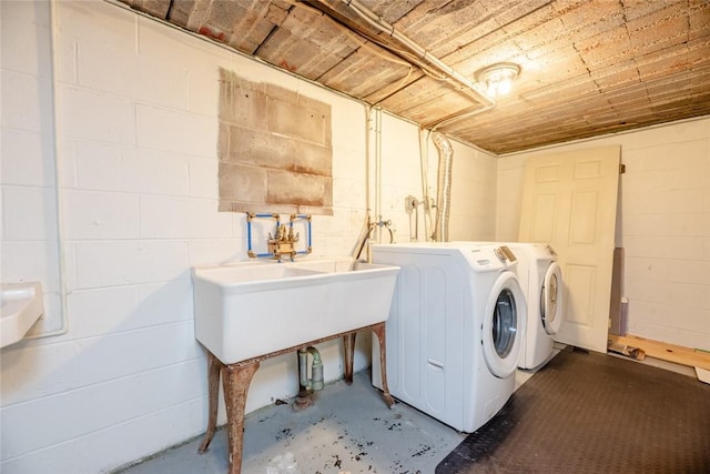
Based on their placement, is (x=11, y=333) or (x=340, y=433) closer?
(x=11, y=333)

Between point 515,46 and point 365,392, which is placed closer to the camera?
point 515,46

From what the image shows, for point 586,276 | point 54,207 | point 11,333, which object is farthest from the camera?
point 586,276

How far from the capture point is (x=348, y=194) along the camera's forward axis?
7.63 feet

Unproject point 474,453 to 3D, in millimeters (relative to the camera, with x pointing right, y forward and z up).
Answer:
(619, 1529, -1123)

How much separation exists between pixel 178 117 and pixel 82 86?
366 millimetres

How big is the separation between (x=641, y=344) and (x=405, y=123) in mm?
3051

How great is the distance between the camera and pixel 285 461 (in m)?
1.48

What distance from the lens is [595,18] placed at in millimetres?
1440

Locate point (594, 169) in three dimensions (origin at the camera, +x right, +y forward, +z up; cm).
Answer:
(246, 304, 70)

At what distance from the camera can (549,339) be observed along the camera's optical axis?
8.52 feet

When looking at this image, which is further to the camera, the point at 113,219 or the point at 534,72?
the point at 534,72

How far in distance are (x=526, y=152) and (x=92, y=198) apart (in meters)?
4.16

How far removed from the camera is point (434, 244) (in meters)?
2.05

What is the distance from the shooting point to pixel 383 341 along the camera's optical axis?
6.33ft

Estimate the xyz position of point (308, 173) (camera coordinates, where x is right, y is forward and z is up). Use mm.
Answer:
(-322, 2061, 442)

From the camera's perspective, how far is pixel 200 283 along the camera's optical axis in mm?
1462

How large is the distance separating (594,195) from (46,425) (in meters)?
4.29

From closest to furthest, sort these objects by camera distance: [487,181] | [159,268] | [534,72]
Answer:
[159,268] → [534,72] → [487,181]

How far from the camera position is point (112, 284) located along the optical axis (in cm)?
137

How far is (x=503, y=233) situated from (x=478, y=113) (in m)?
1.90

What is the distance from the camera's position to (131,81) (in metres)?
1.40

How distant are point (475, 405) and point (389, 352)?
0.60 metres
